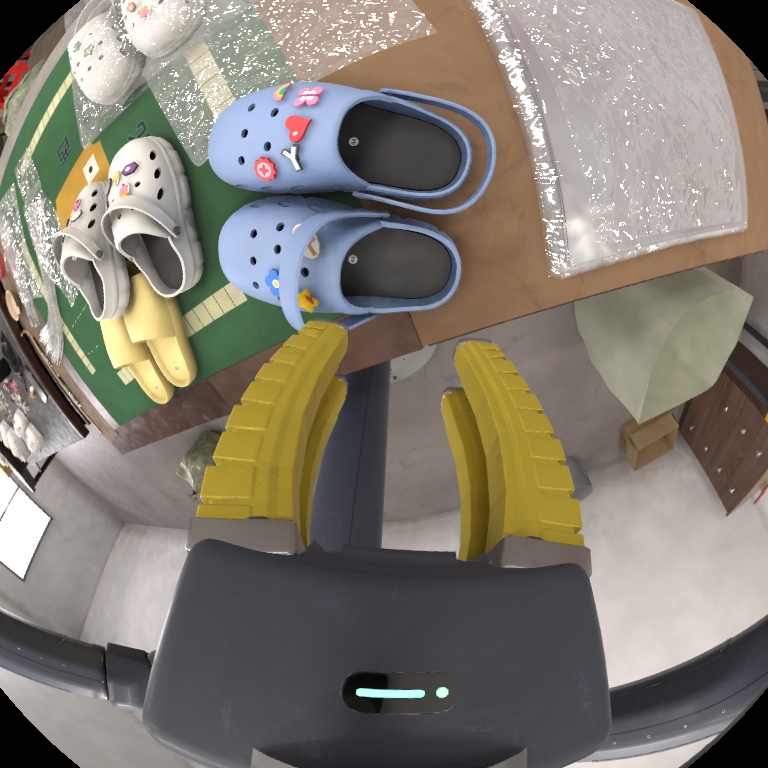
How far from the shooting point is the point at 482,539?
8.7 centimetres

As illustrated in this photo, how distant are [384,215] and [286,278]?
119 millimetres

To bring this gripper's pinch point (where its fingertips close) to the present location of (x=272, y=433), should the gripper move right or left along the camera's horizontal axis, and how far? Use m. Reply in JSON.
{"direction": "left", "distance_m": 0.038}

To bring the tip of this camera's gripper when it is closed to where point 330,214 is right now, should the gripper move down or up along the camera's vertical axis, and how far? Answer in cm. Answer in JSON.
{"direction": "up", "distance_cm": 13.6}

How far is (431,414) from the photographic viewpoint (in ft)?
4.995

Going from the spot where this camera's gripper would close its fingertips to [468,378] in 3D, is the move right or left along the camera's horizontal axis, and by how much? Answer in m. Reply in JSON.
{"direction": "right", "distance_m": 0.028}

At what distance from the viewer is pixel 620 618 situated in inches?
37.43

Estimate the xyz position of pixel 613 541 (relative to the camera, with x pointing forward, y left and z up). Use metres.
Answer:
(1.356, -1.543, -1.059)

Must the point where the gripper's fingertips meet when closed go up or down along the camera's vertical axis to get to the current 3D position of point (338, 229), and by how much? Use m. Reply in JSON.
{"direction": "up", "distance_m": 0.136}

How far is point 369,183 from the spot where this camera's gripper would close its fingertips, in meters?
0.210

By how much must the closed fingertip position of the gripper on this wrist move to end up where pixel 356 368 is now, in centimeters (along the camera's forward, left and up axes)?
(30.6, 5.0, 1.8)

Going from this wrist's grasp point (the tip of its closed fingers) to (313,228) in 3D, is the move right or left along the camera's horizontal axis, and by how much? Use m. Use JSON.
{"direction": "left", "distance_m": 0.062}

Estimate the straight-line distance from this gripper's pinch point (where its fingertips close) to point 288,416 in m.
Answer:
0.074

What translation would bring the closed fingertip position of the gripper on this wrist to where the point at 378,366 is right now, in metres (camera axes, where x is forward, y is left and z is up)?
(0.731, 0.024, 0.046)

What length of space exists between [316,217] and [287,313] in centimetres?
8.6

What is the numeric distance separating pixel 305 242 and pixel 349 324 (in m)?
0.116

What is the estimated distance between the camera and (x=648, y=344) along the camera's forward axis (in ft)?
1.984

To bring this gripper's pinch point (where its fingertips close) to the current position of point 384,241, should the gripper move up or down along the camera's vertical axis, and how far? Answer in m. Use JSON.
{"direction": "up", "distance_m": 0.152}

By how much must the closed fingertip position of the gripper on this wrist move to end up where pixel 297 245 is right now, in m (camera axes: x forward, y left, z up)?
(0.058, 0.074, 0.101)

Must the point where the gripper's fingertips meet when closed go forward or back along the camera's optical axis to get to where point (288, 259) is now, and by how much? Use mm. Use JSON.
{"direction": "forward", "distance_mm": 64}
